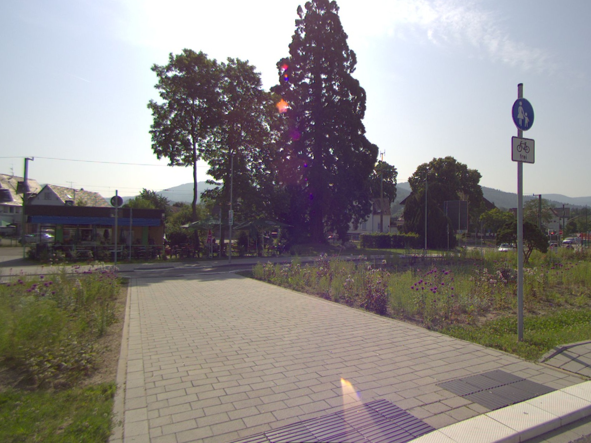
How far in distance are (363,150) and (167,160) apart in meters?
20.8

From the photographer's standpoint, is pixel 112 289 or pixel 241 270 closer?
pixel 112 289

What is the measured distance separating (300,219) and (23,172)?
33.4m

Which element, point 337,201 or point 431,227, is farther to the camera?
point 431,227

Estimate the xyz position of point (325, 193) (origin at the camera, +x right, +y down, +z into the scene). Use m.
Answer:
(3.26, -2.87, 38.93)

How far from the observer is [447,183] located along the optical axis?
3041 inches

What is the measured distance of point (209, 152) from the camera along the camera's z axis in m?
33.1

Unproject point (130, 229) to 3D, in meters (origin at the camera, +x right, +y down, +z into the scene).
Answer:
(-13.02, 0.60, 29.58)

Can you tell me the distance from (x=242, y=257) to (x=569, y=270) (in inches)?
671

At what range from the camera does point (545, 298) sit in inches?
315

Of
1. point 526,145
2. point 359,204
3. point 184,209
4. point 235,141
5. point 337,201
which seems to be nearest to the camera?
point 526,145

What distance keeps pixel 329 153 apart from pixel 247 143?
9.70 metres

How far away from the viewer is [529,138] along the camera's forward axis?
15.3 ft

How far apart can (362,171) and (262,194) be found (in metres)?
15.8

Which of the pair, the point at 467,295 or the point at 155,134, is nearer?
the point at 467,295

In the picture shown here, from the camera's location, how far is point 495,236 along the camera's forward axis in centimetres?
1696

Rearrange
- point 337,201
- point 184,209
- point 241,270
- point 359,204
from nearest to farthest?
point 241,270, point 184,209, point 337,201, point 359,204

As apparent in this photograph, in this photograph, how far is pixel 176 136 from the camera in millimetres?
33239

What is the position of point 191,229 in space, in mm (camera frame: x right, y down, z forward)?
(-9190, 715, 33048)

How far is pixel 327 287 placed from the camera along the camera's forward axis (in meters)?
10.2

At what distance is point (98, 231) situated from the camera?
28889 mm

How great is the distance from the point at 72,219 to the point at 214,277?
1791 centimetres

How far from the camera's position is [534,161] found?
4.69 meters
